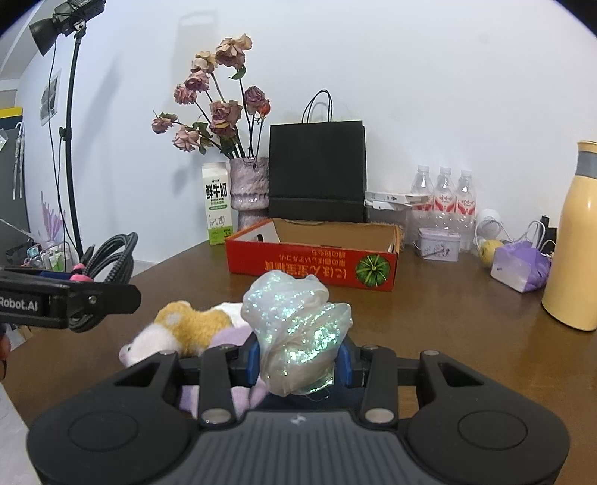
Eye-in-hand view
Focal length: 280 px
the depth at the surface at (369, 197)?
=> Approx. 26.5 inches
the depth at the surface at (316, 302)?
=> Approx. 5.0 inches
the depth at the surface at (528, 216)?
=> Approx. 23.5 inches
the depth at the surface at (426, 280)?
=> Approx. 19.7 inches
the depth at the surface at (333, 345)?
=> Approx. 4.5 inches
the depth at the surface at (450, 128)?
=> Approx. 23.8 inches
